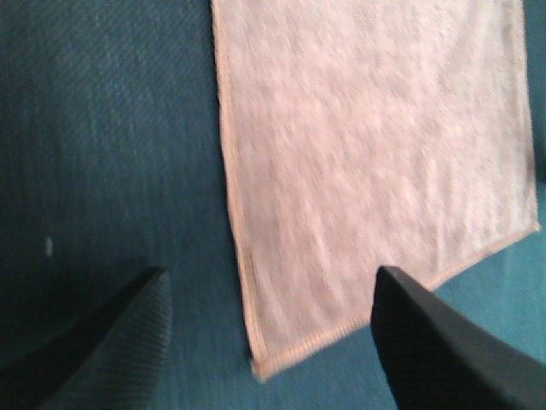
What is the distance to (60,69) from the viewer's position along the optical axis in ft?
0.390

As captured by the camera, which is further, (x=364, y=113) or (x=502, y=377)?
(x=364, y=113)

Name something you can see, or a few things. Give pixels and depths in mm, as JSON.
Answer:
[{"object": "towel", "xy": [368, 163], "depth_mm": 215}]

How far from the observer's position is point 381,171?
0.222 meters

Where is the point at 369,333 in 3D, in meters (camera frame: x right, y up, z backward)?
(0.050, -0.074, -0.214)

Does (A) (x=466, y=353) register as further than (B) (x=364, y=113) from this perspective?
No

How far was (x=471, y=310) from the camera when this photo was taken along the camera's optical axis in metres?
0.294

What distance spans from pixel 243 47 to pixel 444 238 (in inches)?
7.10

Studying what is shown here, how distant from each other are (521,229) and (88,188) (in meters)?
0.358

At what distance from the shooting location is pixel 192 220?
0.147 meters

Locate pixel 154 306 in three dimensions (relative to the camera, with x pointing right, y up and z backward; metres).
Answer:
(-0.029, -0.029, -0.103)

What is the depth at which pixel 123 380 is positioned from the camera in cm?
8.5

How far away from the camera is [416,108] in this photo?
24.7 cm

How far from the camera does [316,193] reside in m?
0.189

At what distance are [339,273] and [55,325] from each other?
0.123m

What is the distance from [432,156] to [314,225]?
112 millimetres

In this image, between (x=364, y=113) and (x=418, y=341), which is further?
(x=364, y=113)

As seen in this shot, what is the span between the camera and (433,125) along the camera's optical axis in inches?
10.22
